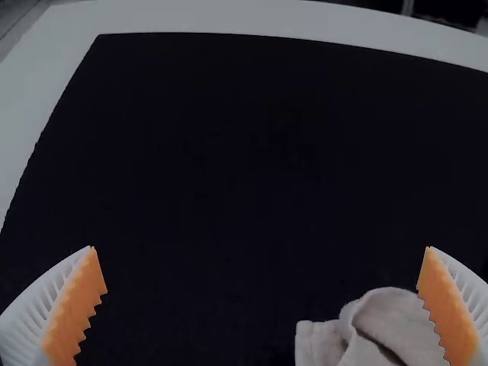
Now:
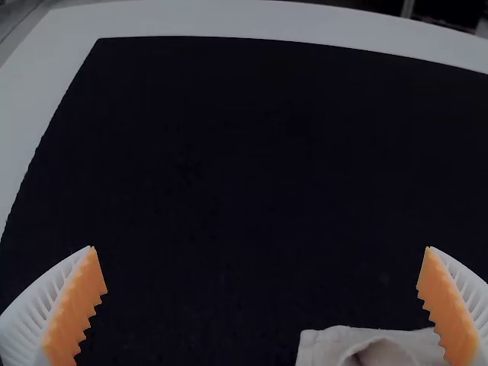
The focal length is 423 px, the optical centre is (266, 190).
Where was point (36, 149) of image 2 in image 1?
[35, 145]
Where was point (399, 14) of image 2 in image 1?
[400, 12]
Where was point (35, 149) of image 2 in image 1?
[34, 145]
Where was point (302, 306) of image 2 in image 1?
[302, 303]
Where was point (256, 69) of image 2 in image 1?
[257, 65]
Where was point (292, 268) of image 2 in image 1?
[292, 265]
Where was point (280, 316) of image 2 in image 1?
[281, 312]
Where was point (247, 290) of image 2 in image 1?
[247, 287]
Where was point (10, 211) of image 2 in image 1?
[9, 207]
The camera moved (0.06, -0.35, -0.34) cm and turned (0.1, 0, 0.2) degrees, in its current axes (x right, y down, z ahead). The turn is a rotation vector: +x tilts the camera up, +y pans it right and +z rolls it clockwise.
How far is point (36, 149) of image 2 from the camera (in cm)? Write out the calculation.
Same point in image 1: (35, 145)
Lens distortion: too large to triangulate
Depth by eye ≈ 46.3 cm
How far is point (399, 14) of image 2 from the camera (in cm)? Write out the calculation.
Same point in image 1: (400, 12)
Lens distortion: too large to triangulate
Depth by eye ≈ 146.4 cm
